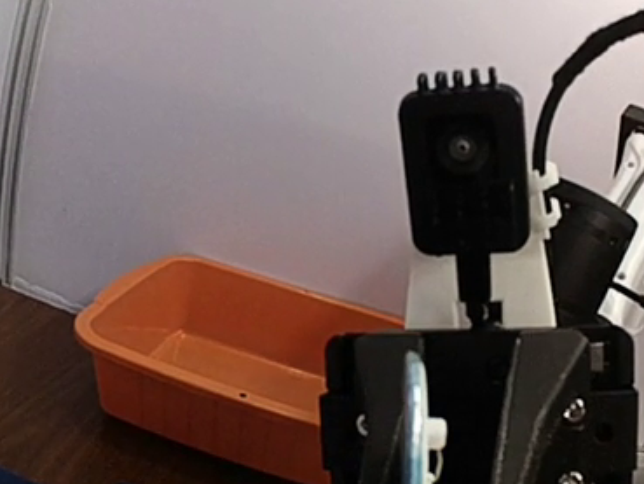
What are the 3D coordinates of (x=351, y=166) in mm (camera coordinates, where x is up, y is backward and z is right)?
(92, -721, 36)

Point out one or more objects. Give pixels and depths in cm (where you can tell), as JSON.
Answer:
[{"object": "brooch", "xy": [412, 427]}, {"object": "tub", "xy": [219, 359], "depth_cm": 74.8}]

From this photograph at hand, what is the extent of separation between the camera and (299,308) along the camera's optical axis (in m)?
0.750

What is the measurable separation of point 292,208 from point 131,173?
0.229 meters

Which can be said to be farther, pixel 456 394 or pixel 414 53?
pixel 414 53

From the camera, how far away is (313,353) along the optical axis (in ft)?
2.486

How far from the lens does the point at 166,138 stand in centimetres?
75.1

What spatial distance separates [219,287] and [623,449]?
0.647 meters

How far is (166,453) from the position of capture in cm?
55.3

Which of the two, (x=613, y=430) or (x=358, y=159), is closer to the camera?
(x=613, y=430)

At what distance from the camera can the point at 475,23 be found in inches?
25.54

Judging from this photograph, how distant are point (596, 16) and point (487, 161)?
58.7 centimetres

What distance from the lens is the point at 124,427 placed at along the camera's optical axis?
570mm

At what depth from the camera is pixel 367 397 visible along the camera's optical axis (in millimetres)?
138

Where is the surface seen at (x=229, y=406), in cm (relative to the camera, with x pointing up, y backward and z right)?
(-14.6, -51.3, -8.5)

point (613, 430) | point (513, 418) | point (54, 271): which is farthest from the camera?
point (54, 271)

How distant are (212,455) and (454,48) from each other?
0.528 metres

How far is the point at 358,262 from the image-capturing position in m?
0.753
